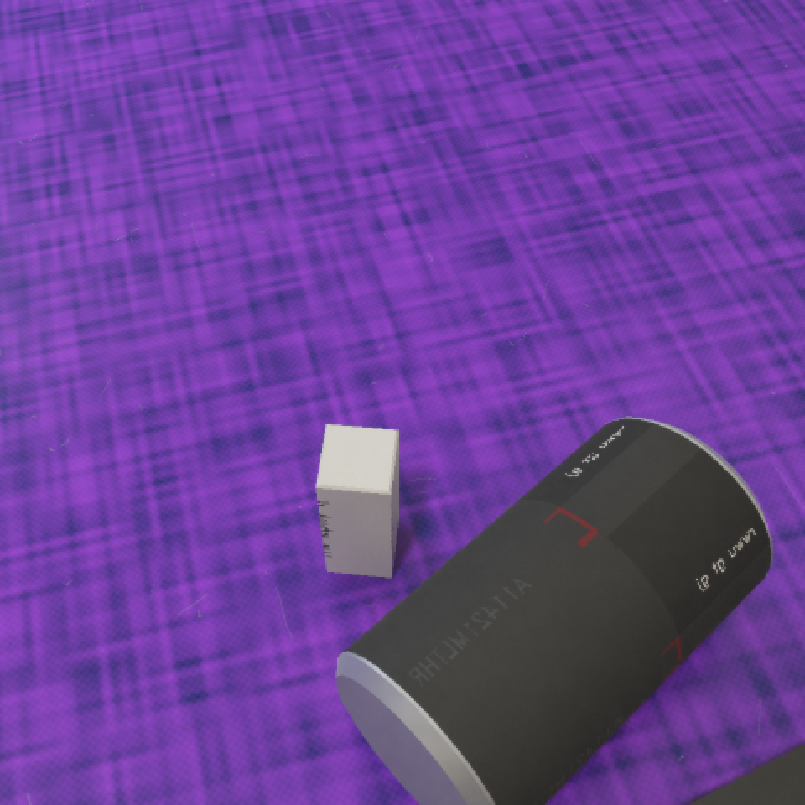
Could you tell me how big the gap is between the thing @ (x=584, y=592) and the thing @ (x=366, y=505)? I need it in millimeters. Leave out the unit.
21
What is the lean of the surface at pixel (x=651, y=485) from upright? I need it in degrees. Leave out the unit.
86
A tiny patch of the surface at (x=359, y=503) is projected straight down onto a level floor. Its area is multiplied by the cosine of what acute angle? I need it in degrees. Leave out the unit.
90
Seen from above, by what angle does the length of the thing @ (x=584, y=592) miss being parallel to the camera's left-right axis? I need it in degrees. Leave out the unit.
44
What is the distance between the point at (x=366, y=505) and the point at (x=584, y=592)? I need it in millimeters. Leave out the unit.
71
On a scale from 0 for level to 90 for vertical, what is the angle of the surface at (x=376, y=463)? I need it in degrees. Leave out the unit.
0
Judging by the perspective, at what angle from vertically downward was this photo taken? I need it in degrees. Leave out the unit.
36
